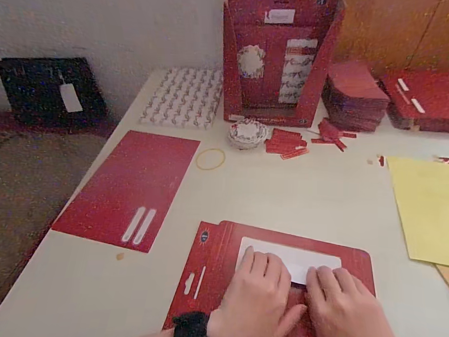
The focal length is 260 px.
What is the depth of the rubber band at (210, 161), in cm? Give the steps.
Opposite edges: (195, 159), (225, 159)
Actual span: about 6.0 cm
Apparent span = 225 - 195 = 30 px
Distance from the camera = focal length * actual span / apparent span = 260 * 6.0 / 30 = 52.0 cm
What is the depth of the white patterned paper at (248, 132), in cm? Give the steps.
Opposite edges: (228, 134), (268, 134)
Actual span: about 8.7 cm
Apparent span = 268 - 228 = 40 px
Distance from the camera = focal length * actual span / apparent span = 260 * 8.7 / 40 = 56.5 cm
